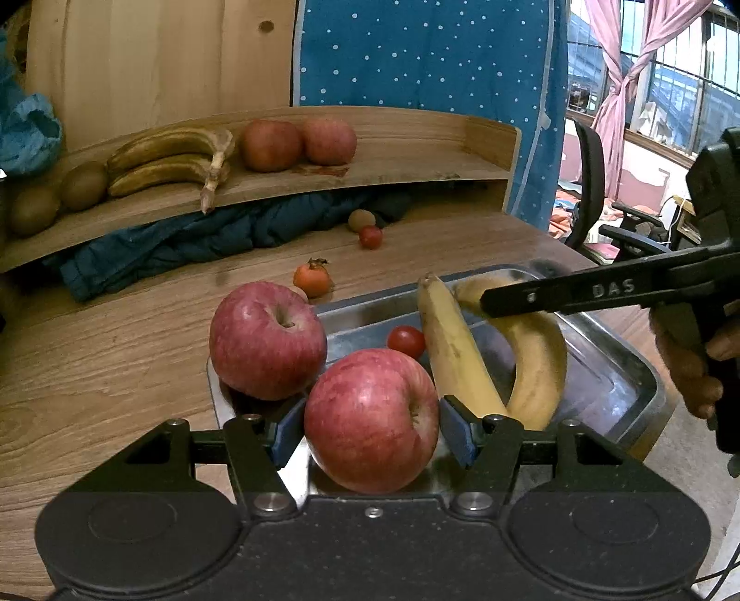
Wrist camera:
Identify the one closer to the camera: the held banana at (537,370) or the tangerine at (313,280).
the held banana
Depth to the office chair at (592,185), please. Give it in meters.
roughly 0.809 m
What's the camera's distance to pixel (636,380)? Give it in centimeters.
roughly 21.8 cm
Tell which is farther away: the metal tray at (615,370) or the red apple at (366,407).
the metal tray
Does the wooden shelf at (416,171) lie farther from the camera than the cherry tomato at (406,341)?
yes
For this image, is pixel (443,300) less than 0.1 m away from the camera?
no
